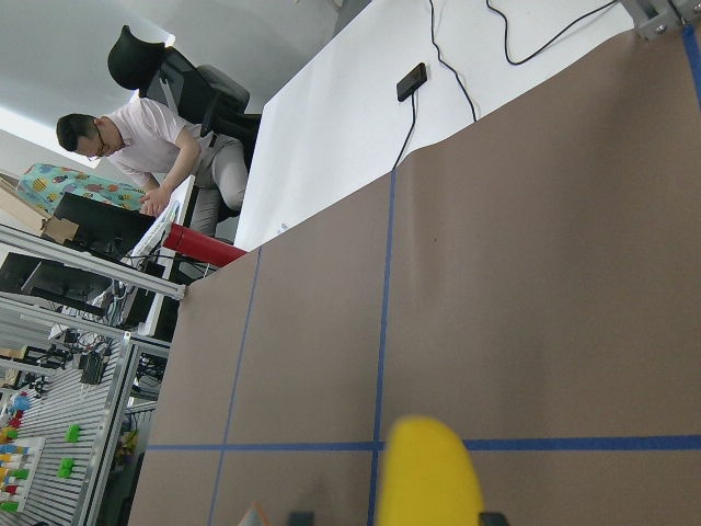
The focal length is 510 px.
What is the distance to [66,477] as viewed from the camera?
1.759 meters

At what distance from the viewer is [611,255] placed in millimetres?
456

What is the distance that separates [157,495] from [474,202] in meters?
0.898

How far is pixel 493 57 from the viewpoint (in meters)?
0.847

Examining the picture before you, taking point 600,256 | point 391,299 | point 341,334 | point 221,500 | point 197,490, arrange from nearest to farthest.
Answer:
point 600,256, point 391,299, point 341,334, point 221,500, point 197,490

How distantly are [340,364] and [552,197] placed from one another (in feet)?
1.187

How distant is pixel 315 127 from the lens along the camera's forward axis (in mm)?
1302

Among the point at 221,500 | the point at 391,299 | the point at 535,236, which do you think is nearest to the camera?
the point at 535,236

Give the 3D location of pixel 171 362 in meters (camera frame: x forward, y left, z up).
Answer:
(1.244, 0.441, -0.248)

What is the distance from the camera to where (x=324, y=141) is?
1235mm

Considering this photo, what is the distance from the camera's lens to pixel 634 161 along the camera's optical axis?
0.468m

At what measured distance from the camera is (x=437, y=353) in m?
0.578

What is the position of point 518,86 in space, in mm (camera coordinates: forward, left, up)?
(778, -258, 270)

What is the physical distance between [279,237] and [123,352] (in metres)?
1.113

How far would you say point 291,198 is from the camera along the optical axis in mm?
1270

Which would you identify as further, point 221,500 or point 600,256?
point 221,500

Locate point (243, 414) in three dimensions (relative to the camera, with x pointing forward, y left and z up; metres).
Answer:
(0.881, 0.187, -0.268)

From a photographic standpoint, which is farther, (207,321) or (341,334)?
(207,321)

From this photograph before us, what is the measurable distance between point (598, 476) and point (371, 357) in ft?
1.042

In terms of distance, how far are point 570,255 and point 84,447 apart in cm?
180.4

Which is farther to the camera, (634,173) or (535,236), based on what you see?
(535,236)

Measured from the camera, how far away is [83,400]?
194.3 cm

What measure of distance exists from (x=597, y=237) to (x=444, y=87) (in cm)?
54.6
